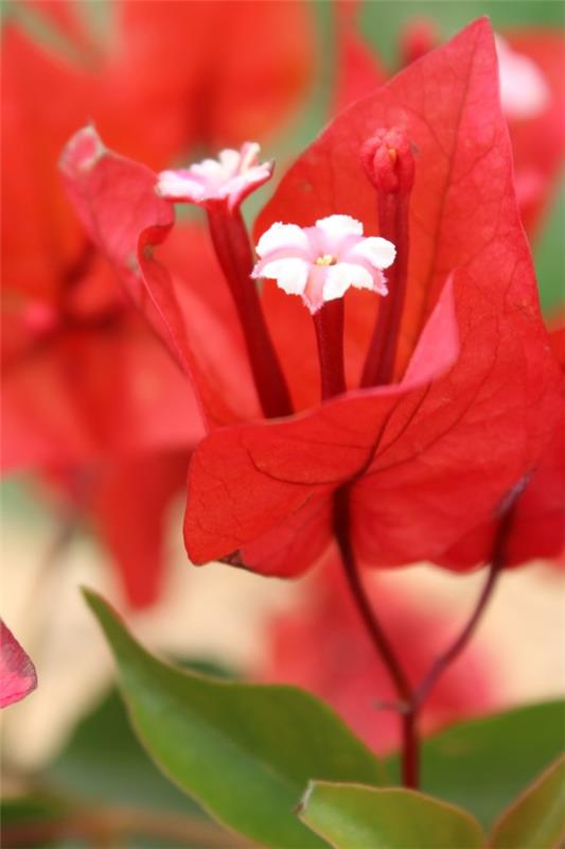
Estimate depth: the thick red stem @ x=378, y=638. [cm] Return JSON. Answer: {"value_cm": 13.6}
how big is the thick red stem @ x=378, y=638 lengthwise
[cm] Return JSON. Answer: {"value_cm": 2.1}
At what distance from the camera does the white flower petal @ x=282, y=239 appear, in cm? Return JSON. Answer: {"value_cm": 12.3}
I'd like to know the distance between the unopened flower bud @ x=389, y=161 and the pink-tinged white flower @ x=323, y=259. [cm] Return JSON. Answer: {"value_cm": 0.7}
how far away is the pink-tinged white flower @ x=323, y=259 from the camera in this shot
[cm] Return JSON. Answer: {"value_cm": 12.2}
